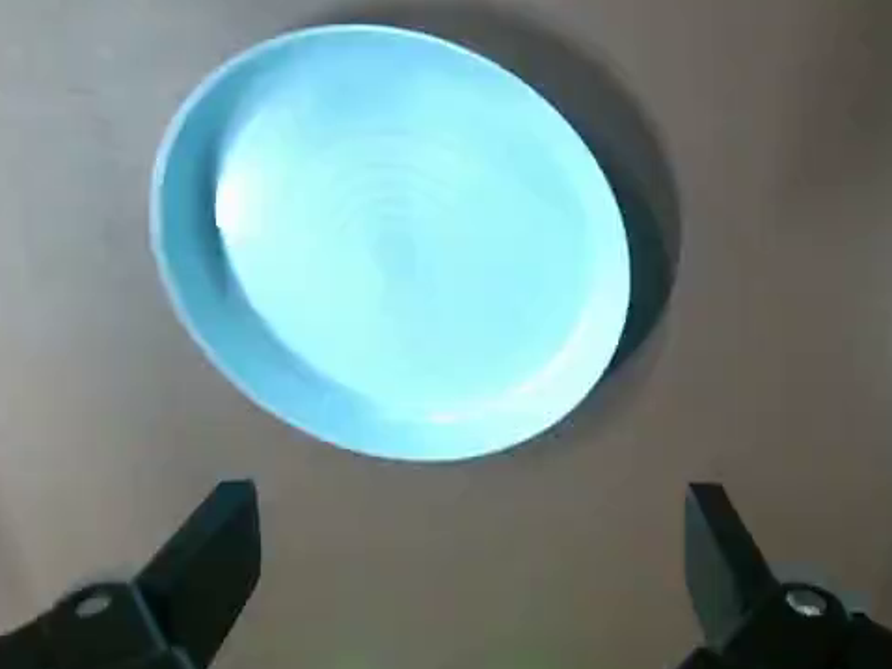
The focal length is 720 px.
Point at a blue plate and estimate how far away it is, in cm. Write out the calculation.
Position in the image: (391, 250)
Endpoints: (167, 131), (612, 353)
Apparent span = √((612 − 167)² + (353 − 131)²) = 497 px
Physical span ≈ 19.3 cm
Distance = focal length × physical span / apparent span = 720 × 19.3 / 497 = 28.0 cm
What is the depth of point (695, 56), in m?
0.25
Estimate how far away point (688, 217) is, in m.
0.28
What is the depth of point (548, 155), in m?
0.27
